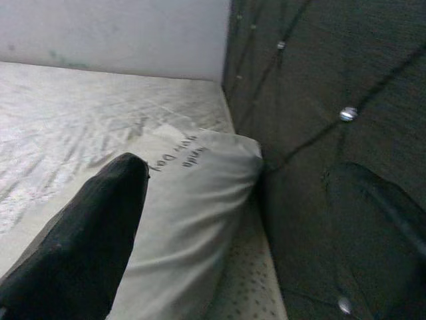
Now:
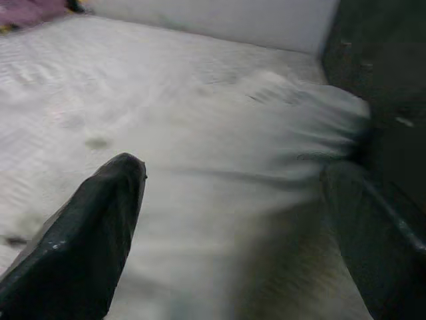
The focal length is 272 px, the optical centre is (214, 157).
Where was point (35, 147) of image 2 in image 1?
out of view
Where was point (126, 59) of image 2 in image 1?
[15, 114]
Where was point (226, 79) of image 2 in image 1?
[133, 122]
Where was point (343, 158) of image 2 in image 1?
[244, 204]
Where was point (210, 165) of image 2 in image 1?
hidden
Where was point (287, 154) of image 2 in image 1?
[190, 225]
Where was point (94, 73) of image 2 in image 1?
out of view
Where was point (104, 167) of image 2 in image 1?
on the gripper
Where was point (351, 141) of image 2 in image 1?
[248, 184]
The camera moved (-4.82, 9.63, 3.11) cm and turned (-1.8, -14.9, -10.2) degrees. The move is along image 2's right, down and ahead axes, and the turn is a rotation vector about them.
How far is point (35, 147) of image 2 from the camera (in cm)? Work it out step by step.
Same point in image 1: out of view, so can't triangulate
Depth by eye ~ 56.5 cm
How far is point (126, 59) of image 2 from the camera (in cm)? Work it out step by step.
Same point in image 1: (15, 114)
Lens distortion: small
Without the rotation = (15, 114) rotated by (1.8, 14.9, 10.2) degrees = (116, 87)
Shift in y = 87 - 59 = 28 px
Pixels from centre = 87 - 157 = -70 px
Depth = (focal length * move down - pixels from centre * move ahead) / shift = (272 * 9.63 - (-70) * 3.11) / 28 = (2619.36 - (-217.7)) / 28 = 2837.06 / 28 = 101.3 cm
